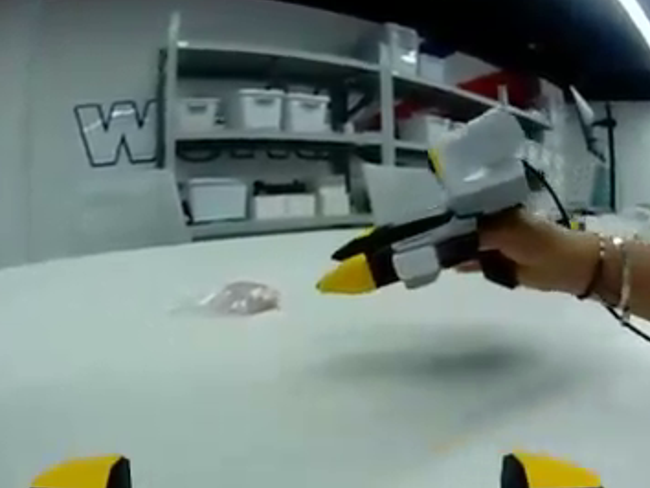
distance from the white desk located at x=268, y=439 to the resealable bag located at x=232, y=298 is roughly 270 mm
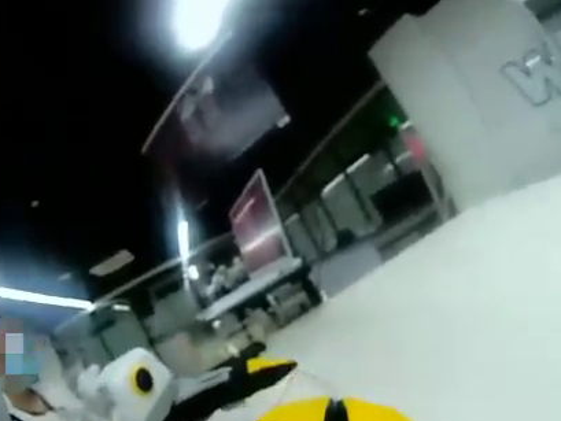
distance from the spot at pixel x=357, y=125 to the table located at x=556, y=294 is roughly 4037 mm
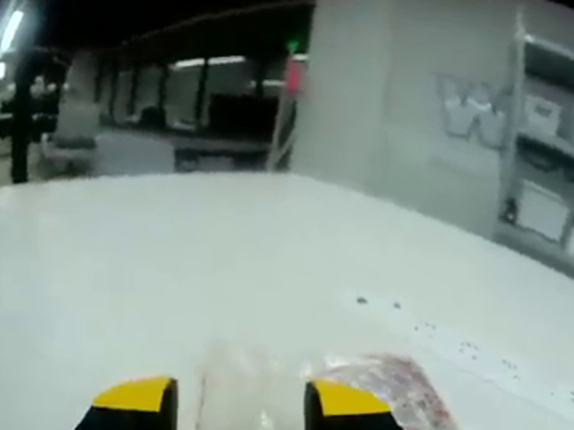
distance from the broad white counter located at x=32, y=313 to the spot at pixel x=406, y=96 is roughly 2983 mm
